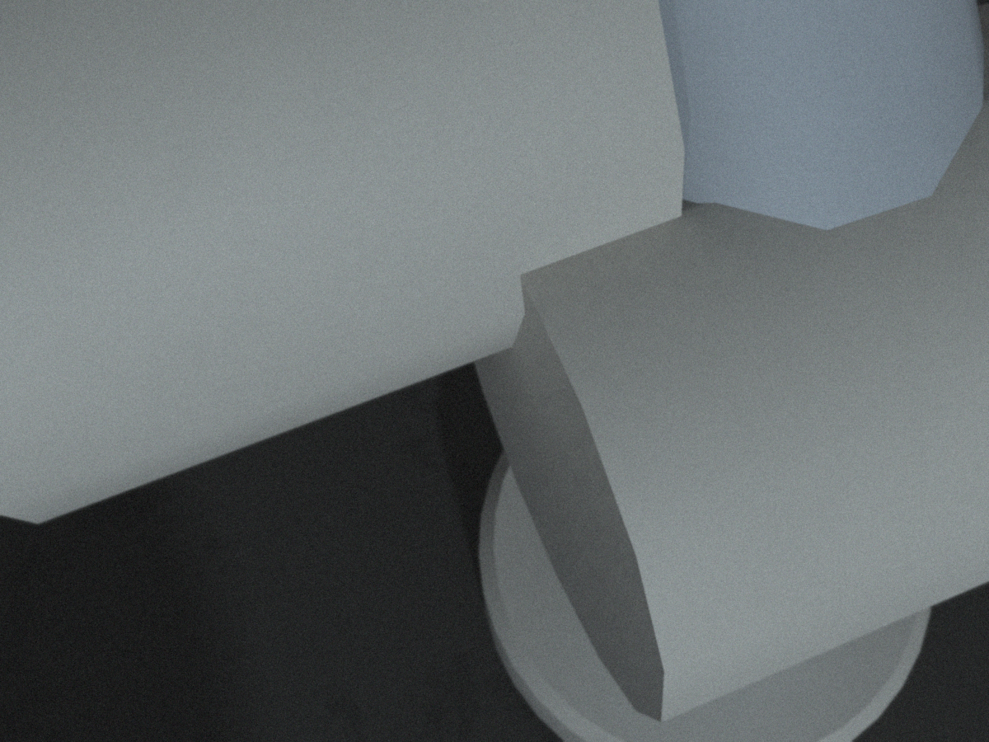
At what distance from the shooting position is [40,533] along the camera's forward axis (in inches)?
13.62

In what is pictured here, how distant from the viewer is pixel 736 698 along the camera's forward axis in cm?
28.9

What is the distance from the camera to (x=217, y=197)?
13.3 centimetres

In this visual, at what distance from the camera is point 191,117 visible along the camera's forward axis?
129mm

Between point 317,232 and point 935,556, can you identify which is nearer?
point 317,232

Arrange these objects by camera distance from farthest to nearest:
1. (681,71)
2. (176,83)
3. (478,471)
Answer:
(478,471)
(681,71)
(176,83)

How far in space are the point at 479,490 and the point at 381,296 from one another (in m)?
0.207

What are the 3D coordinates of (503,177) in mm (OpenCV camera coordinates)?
(1, -24, 142)

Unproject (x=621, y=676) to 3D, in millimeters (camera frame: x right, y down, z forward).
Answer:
(21, 51, 195)

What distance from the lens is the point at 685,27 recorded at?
0.150 m

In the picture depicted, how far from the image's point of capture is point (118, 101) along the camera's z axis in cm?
12.8

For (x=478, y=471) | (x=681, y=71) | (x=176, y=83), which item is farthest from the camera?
(x=478, y=471)

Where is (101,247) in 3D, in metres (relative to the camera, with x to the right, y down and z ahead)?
(-0.045, -0.014, 0.131)

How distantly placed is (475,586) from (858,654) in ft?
0.354

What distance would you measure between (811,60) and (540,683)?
0.618 feet

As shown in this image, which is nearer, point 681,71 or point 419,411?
point 681,71

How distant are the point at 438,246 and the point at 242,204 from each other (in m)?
0.025

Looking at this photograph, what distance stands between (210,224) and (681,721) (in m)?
0.201

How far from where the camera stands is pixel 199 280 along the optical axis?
0.447 feet

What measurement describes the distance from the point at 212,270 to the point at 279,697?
217 mm

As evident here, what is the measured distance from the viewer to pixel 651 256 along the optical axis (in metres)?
0.155

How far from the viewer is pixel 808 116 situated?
0.497ft
